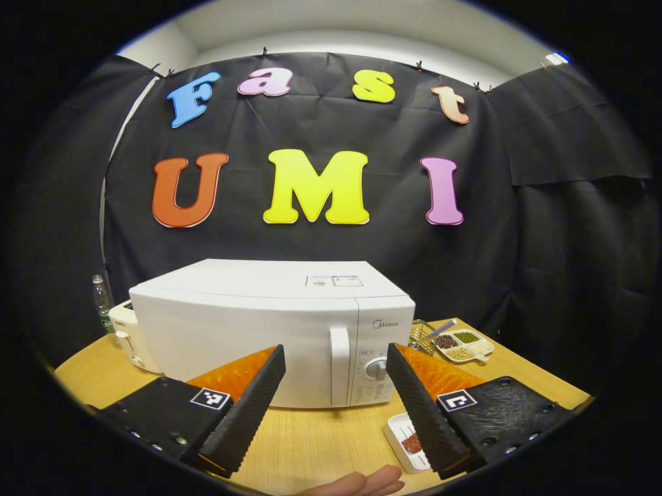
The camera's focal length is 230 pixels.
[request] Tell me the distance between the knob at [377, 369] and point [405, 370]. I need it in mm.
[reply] I'd say 169 mm.
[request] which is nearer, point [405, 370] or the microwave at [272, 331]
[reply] Going with point [405, 370].
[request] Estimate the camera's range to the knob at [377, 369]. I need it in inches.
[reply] Estimated at 9.5 in.
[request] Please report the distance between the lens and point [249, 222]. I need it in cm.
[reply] About 64.5 cm from the camera.
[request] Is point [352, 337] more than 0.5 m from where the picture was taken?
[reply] no
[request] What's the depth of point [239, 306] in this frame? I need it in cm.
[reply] Depth: 22.5 cm.
